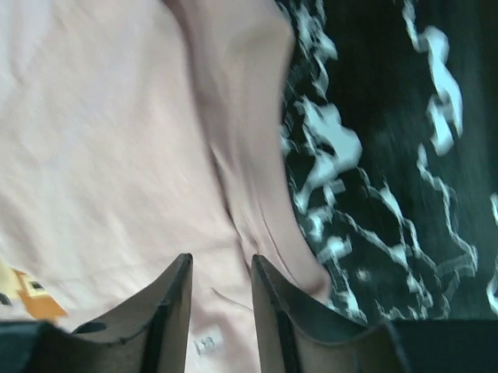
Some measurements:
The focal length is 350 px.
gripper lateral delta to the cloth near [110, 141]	left by 6.8 centimetres
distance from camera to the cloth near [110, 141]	21.2 centimetres
